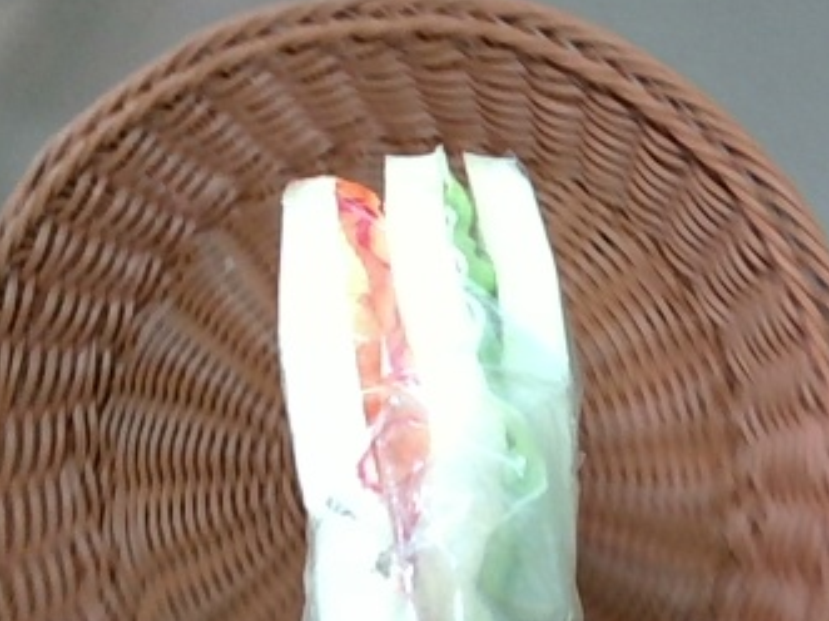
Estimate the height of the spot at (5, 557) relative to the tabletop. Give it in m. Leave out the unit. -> 0.038
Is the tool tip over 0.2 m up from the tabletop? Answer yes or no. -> No
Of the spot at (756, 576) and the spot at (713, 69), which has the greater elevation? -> spot at (756, 576)
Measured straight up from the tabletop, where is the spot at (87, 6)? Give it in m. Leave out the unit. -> 0.000
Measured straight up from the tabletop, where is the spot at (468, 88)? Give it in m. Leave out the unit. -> 0.035
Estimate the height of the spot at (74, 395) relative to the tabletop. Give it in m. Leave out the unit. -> 0.019
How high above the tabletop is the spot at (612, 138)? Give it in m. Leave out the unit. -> 0.038
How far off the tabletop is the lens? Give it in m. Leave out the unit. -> 0.335
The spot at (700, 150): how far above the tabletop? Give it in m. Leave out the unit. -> 0.059
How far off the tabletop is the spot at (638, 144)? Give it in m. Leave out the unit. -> 0.041
